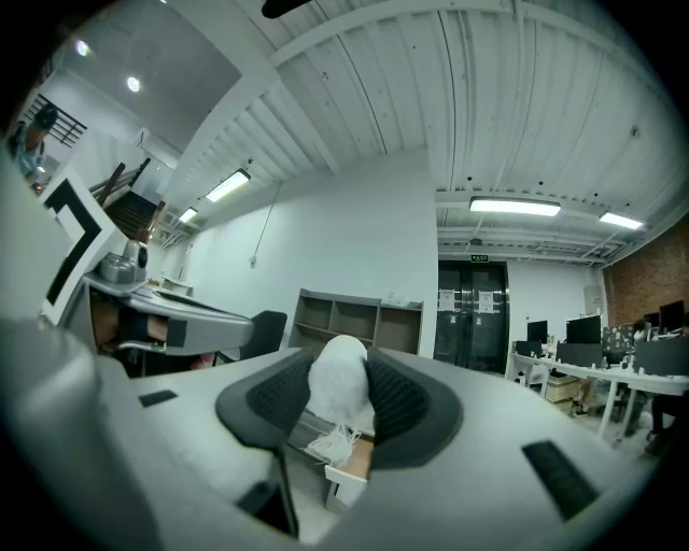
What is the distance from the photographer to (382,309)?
3.354 ft

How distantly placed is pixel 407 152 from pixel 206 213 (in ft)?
14.86

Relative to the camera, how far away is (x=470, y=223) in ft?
7.13

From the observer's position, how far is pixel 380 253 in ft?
3.86

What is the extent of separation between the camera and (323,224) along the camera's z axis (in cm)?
151.6

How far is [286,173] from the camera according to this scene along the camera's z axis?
2.02m

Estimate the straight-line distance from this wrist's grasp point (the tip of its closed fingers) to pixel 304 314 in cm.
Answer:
121.7

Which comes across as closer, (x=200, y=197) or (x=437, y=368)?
(x=437, y=368)

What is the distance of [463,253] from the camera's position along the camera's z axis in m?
2.82

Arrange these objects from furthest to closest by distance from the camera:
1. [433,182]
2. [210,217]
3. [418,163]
[210,217], [433,182], [418,163]

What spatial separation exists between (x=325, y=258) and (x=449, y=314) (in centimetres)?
308.1

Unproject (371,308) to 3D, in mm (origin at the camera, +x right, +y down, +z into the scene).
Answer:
(188, 251, 1083)

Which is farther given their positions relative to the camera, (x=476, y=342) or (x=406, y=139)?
(x=476, y=342)

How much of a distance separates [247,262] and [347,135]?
6.222 feet

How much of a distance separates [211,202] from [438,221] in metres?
4.48

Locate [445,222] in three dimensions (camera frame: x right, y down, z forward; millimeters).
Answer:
(1644, -806, 2345)

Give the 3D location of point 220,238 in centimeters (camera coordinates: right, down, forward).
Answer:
(-234.9, -62.9, 260.6)

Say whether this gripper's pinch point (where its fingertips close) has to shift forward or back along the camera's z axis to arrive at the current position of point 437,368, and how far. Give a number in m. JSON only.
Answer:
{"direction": "back", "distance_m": 0.041}

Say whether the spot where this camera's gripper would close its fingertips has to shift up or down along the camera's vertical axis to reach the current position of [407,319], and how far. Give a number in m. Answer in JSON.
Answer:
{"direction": "down", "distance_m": 0.247}

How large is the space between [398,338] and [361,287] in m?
0.43

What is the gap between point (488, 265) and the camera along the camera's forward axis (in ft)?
9.52

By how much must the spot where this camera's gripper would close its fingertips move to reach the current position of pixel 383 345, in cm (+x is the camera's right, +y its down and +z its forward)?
(25.9, 42.3, 86.3)

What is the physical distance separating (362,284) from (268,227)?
1484 mm

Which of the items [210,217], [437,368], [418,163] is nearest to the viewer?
[437,368]

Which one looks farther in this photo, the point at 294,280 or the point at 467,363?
the point at 467,363

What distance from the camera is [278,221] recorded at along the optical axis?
186.8cm

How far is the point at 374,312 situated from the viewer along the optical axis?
1.07 m
